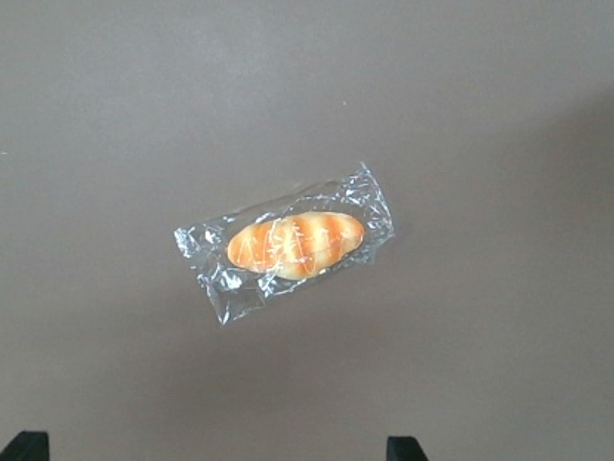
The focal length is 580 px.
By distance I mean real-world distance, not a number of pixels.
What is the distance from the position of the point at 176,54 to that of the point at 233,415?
0.363 metres

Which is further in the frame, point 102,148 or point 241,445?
point 241,445

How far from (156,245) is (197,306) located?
0.240 ft

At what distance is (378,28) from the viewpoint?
561 millimetres

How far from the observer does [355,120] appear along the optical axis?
0.568 metres

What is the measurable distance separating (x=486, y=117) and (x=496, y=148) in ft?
0.107

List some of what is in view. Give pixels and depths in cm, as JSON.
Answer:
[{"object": "roll", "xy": [289, 243], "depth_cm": 54.6}]

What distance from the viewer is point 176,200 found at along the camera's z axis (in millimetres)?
554

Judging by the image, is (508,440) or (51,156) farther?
(508,440)

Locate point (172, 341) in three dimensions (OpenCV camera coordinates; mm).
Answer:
(-136, 111, 566)

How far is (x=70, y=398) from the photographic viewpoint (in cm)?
55.9

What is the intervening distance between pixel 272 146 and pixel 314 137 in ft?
0.136

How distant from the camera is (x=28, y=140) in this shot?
52.9 centimetres

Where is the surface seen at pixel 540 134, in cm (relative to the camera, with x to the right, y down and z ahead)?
(23.2, -9.6, 59.5)

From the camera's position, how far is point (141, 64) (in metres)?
0.535

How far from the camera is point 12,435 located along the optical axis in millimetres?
553

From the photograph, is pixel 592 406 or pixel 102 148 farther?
pixel 592 406

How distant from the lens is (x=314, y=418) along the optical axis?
23.35 inches
